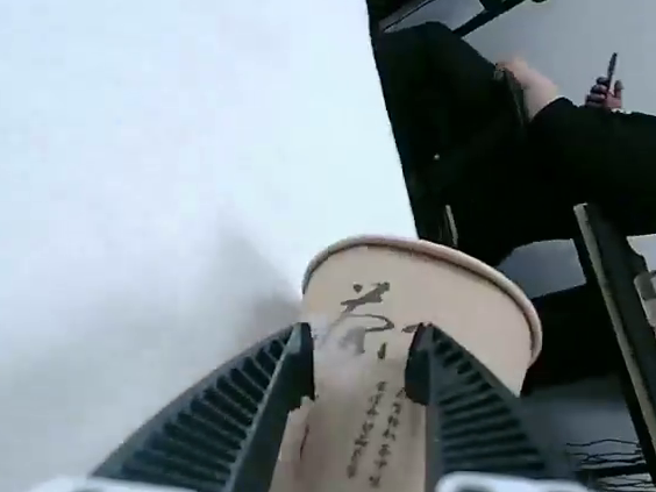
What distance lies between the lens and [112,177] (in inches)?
5.87

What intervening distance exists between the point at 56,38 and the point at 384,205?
0.563 feet

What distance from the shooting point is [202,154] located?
0.180 metres

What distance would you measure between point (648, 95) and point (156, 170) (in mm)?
1830

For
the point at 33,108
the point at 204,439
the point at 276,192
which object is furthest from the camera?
the point at 276,192

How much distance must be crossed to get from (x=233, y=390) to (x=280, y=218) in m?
0.109

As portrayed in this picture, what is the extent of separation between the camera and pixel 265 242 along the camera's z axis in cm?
19.4

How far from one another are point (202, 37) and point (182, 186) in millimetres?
67

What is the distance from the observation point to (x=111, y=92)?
0.157 m

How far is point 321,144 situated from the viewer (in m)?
0.243

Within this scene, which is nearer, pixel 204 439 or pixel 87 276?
pixel 204 439

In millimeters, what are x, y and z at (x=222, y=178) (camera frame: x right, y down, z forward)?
(-37, -24, 185)

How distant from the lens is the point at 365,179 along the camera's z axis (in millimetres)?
269

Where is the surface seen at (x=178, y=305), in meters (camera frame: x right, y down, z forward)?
(-0.044, 0.018, 0.156)

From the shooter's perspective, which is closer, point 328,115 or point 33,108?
point 33,108

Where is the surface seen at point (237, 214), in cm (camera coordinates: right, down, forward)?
(-3.2, -1.1, 18.6)

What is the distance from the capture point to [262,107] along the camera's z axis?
0.214 m

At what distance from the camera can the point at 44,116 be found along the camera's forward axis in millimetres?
138

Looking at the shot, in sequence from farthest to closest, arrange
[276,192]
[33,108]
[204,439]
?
1. [276,192]
2. [33,108]
3. [204,439]

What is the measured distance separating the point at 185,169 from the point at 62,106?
4.1 centimetres

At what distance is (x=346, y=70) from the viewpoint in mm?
287

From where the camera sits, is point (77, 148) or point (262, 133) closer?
point (77, 148)

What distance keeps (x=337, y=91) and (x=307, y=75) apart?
25mm
